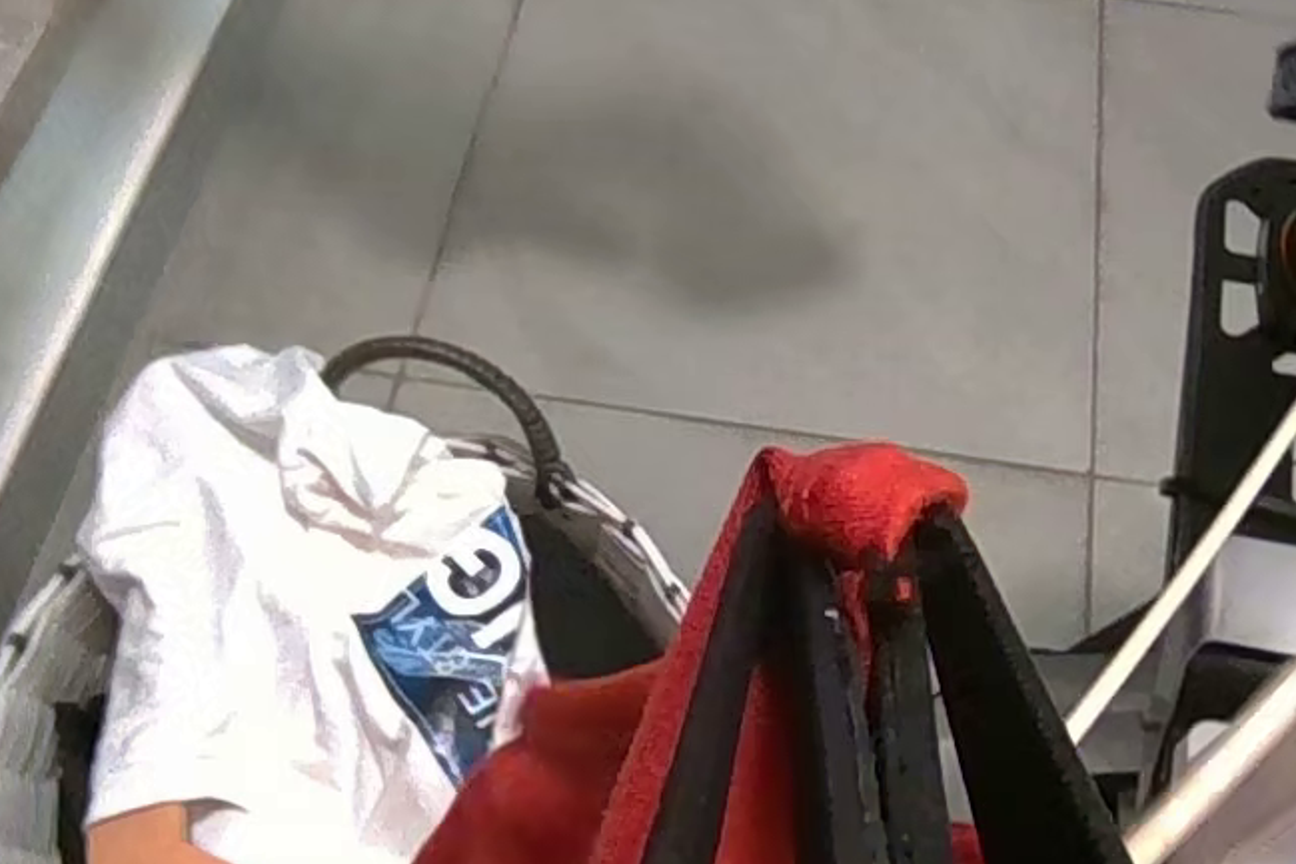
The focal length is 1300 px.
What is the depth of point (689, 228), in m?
1.238
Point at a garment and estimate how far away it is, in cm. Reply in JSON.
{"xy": [298, 539], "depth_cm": 66.8}
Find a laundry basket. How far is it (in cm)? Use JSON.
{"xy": [50, 669], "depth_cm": 66.3}
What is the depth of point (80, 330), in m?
1.057
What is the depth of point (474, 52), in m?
1.330
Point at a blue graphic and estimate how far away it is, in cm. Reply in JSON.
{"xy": [440, 635], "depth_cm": 65.6}
